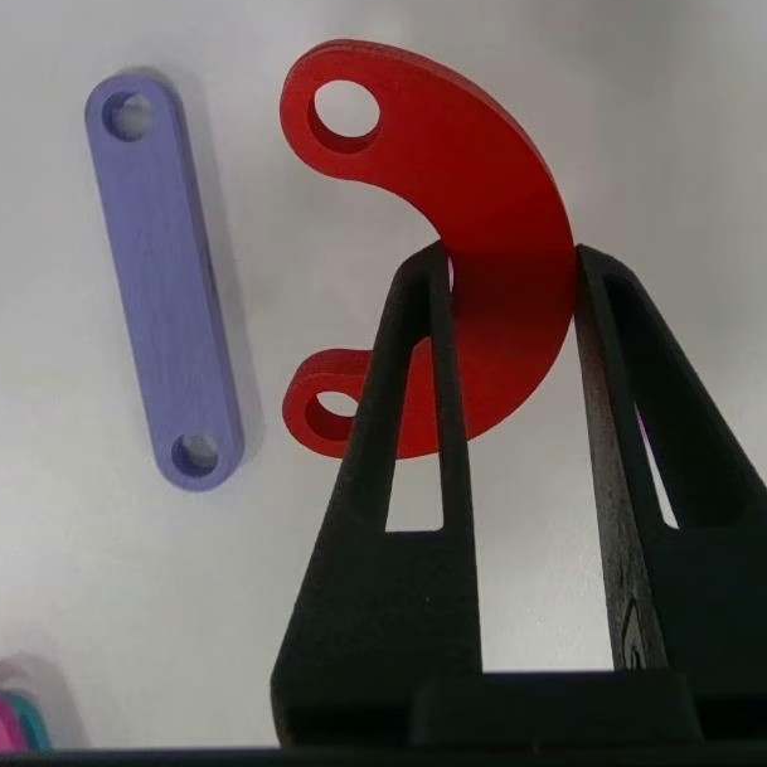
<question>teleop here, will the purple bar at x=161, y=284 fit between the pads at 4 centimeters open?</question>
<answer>Yes</answer>
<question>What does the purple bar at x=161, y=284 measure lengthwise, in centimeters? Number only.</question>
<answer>8.8</answer>
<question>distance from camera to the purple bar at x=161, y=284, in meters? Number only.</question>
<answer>0.168</answer>
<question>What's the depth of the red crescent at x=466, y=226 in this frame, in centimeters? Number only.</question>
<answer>12.1</answer>
